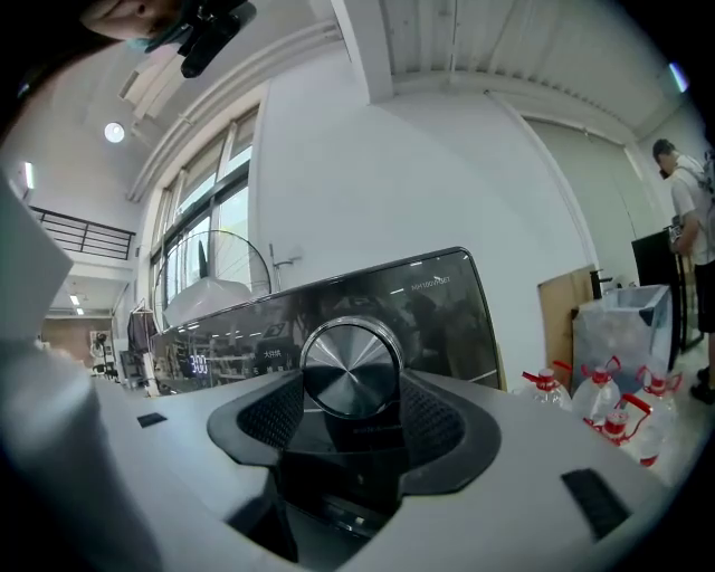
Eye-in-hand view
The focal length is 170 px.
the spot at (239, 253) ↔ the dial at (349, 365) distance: 48.4 in
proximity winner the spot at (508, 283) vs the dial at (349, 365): The dial at (349, 365)
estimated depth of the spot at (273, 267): 38.2 in
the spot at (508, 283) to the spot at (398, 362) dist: 39.4 in
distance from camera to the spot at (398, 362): 3.7 in
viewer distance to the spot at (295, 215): 39.7 in
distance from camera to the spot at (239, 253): 39.6 in
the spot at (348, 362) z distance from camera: 3.7 in
